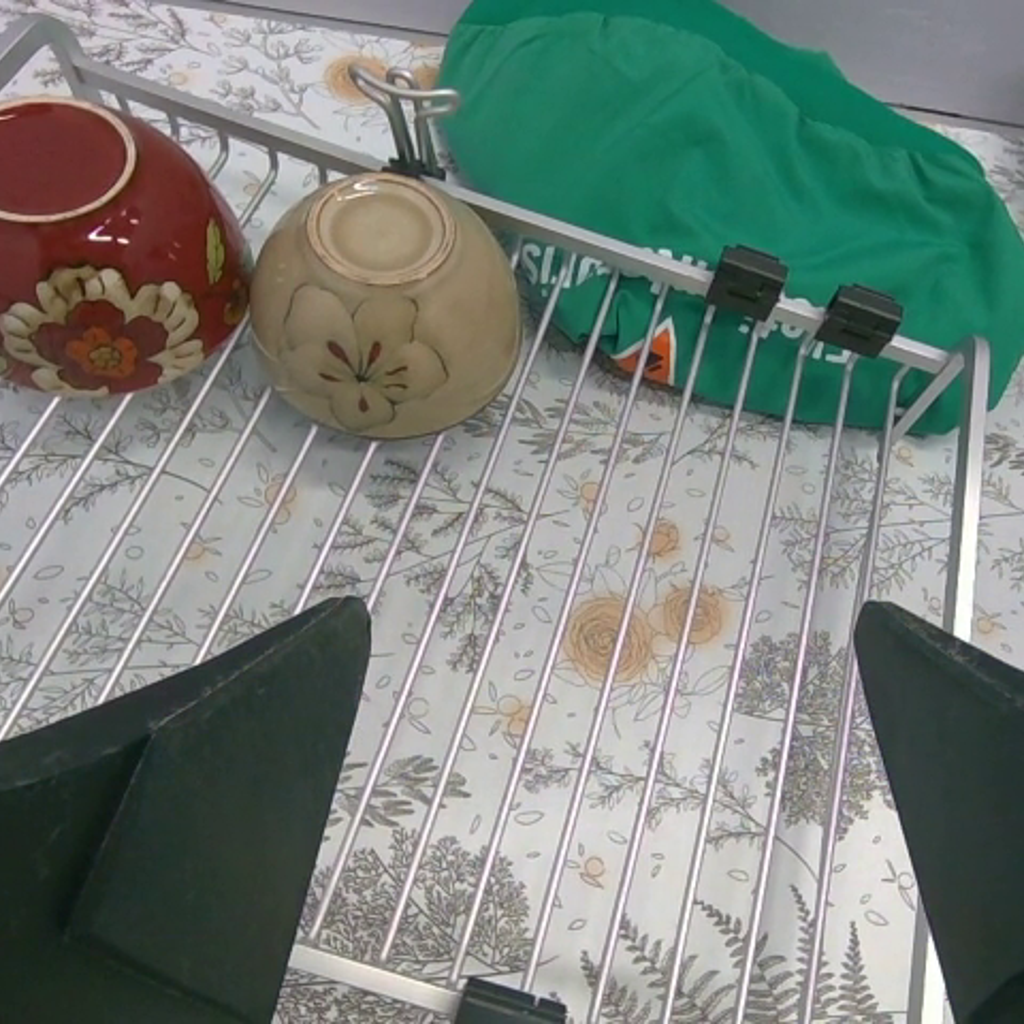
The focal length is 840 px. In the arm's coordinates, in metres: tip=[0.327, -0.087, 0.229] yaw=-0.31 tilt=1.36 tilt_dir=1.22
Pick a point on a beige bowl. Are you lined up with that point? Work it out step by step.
Beige bowl: pixel (387, 310)
Where the gripper would land if lowered straight down: (505, 801)
Error right in the picture ≈ -0.062 m
Error up in the picture ≈ 0.150 m
Picture right, in the arm's axes = (cos(yaw), sin(yaw)) = (cos(-0.31), sin(-0.31)) = (0.952, -0.305)
Picture up, in the arm's axes = (-sin(yaw), cos(yaw)) = (0.305, 0.952)
Move = error right × picture right + error up × picture up = -0.062 × (0.952, -0.305) + 0.150 × (0.305, 0.952) = (-0.013, 0.162) m
New position = tip + move = (0.327, -0.087) + (-0.013, 0.162) = (0.314, 0.075) m
Distance to move = √((-0.013)² + 0.162²) = 0.163 m
Lined up (within 0.02 m)? 0.163 ≥ 0.02, so no
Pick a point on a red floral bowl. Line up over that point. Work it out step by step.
Red floral bowl: pixel (103, 265)
Where the gripper would land if lowered straight down: (505, 801)
Error right in the picture ≈ -0.159 m
Error up in the picture ≈ 0.155 m
Picture right, in the arm's axes = (cos(yaw), sin(yaw)) = (cos(-0.31), sin(-0.31)) = (0.952, -0.305)
Picture up, in the arm's axes = (-sin(yaw), cos(yaw)) = (0.305, 0.952)
Move = error right × picture right + error up × picture up = -0.159 × (0.952, -0.305) + 0.155 × (0.305, 0.952) = (-0.104, 0.196) m
New position = tip + move = (0.327, -0.087) + (-0.104, 0.196) = (0.223, 0.109) m
Distance to move = √((-0.104)² + 0.196²) = 0.222 m
Lined up before moving (within 0.02 m)? 0.222 ≥ 0.02, so no
